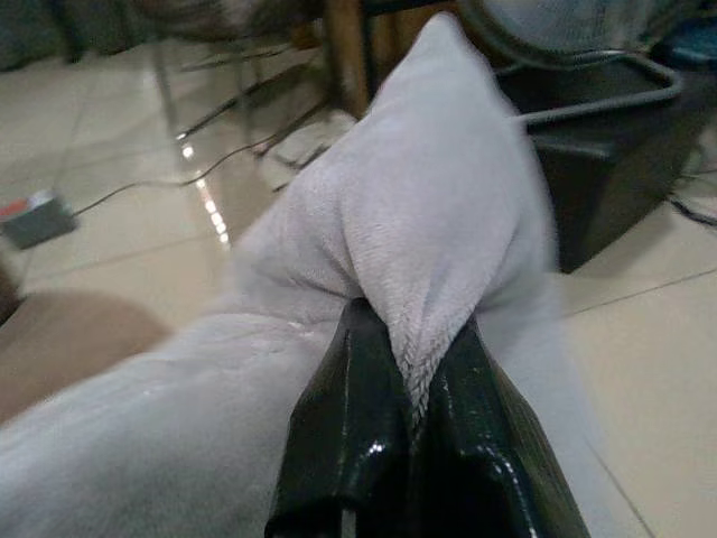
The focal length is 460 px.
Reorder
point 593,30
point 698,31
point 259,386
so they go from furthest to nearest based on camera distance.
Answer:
1. point 698,31
2. point 593,30
3. point 259,386

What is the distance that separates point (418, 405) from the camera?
0.065 meters

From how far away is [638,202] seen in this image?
969mm

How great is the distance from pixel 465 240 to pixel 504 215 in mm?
16

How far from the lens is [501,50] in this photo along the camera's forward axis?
790 mm

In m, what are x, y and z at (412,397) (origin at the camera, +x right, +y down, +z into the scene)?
(0.007, 0.018, 0.065)

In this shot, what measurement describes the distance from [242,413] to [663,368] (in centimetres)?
94.2

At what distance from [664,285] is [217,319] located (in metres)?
1.048

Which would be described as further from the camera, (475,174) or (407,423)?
(475,174)

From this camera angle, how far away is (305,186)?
11.1 centimetres

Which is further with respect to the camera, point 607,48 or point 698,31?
point 698,31

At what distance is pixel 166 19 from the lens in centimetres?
119.8

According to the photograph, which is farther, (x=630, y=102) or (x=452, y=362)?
(x=630, y=102)

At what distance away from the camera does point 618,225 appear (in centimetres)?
98.1

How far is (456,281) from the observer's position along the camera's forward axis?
7.7cm

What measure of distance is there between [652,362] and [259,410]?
93.5 cm

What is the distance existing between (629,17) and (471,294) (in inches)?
36.81

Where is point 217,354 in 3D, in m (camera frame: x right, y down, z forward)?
(-0.036, 0.021, 0.116)

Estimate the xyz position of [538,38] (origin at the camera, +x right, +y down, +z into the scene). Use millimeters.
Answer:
(299, -392, 774)

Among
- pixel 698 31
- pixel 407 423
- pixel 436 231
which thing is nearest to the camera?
pixel 407 423

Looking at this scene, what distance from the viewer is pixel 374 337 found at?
71mm

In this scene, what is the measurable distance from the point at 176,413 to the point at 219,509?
0.073ft

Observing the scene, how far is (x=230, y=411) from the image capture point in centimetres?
9.6
